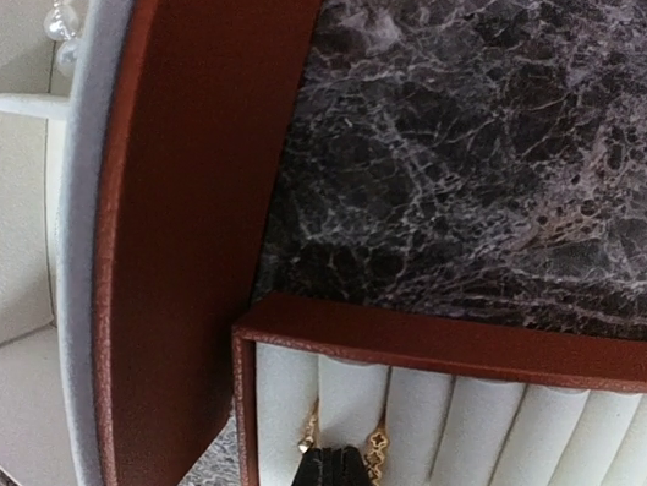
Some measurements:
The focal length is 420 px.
Work out how far the point at (398, 337) is from the camera's viewpoint.
A. 16 centimeters B. 9 centimeters

B. 9 centimeters

What's the distance to the point at (28, 152) from the camera position?
A. 5 centimeters B. 11 centimeters C. 3 centimeters

B. 11 centimeters

How far is the point at (476, 223) to the point at (166, 218)?
A. 7 centimeters B. 11 centimeters C. 4 centimeters D. 2 centimeters

A. 7 centimeters

I want to know how far the point at (23, 343) is from the camera.
A. 7 centimeters B. 12 centimeters

B. 12 centimeters

The point at (244, 211) closer than 11 centimeters to the lens?
A. No B. Yes

B. Yes

Say which is more distant from the camera: the point at (476, 223) or the point at (166, 218).
A. the point at (166, 218) B. the point at (476, 223)

B. the point at (476, 223)

Find the depth of the point at (511, 377).
A. 13 centimeters B. 8 centimeters

B. 8 centimeters

What's the 3D distance the point at (23, 343) to the point at (28, 152)?
A. 2 centimeters B. 6 centimeters C. 3 centimeters D. 4 centimeters

B. 6 centimeters

